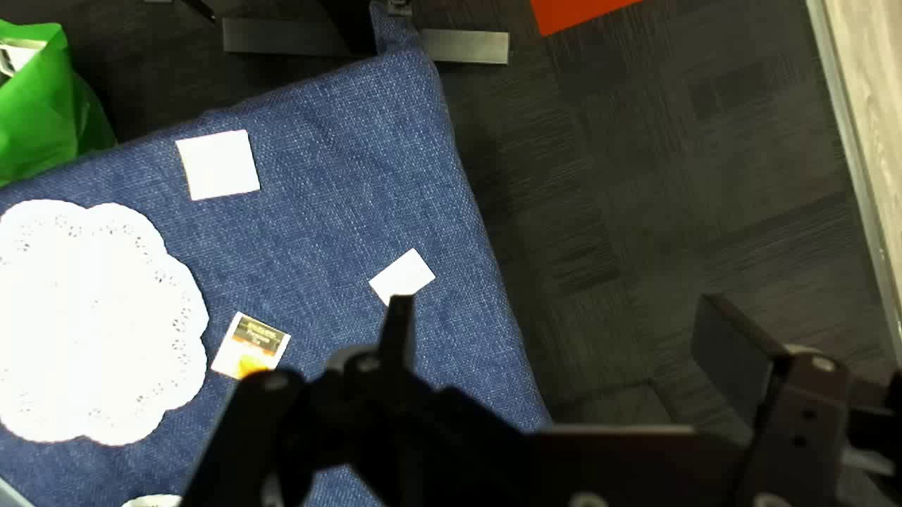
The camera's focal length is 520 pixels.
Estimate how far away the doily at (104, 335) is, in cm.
52.7
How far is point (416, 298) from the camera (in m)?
0.532
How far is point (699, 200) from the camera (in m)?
1.363
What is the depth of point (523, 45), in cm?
127.4
